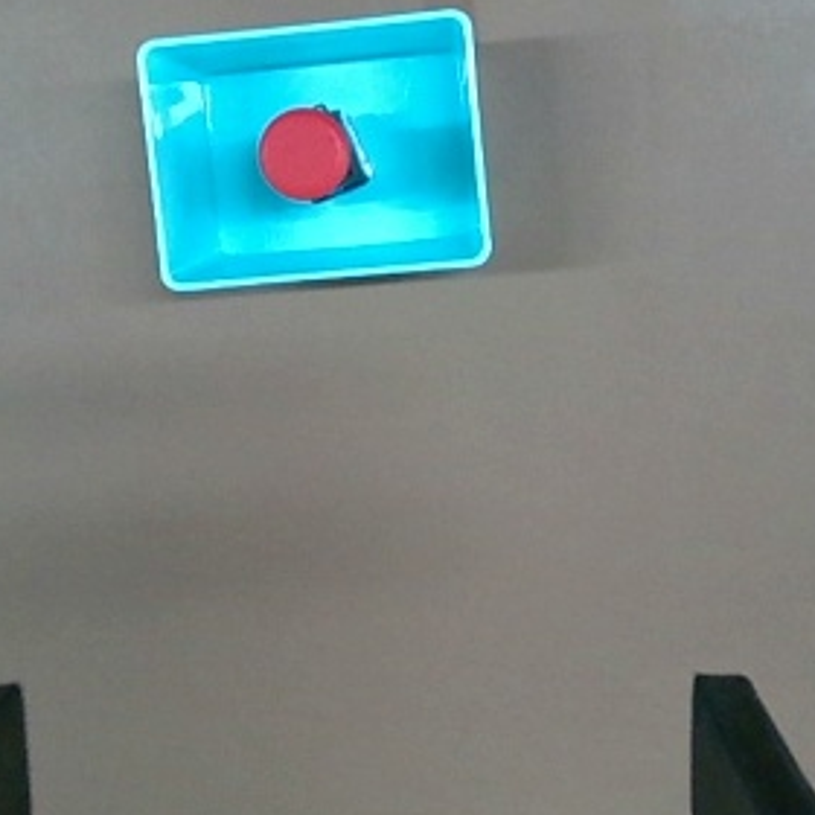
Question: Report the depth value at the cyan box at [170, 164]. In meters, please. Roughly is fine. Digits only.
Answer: 0.51

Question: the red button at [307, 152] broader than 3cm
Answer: Yes

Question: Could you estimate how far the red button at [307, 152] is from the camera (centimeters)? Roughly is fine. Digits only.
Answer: 48

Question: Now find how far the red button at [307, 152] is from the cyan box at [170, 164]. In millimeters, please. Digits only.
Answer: 76

